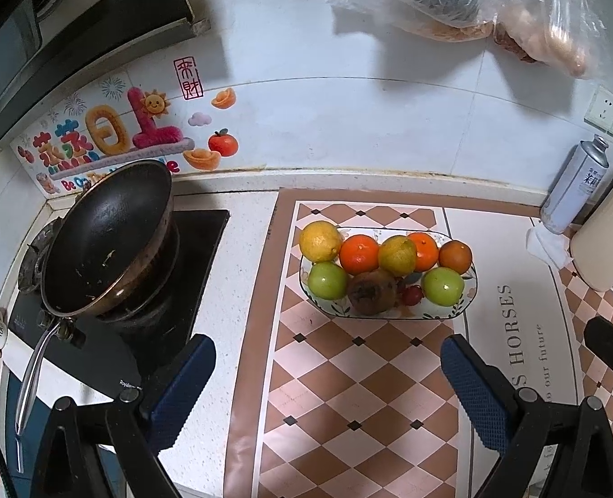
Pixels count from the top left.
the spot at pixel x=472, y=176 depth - 47 centimeters.
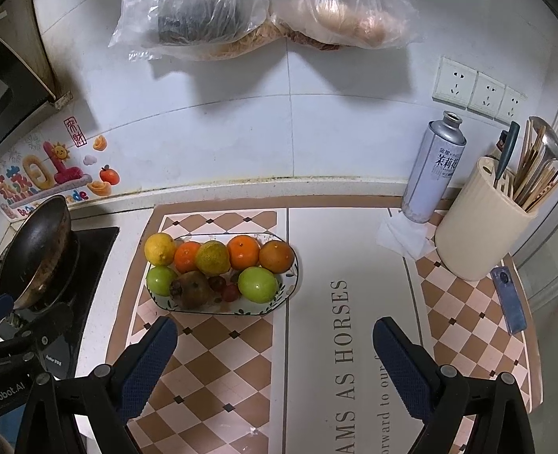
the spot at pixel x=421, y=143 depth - 42 centimeters.
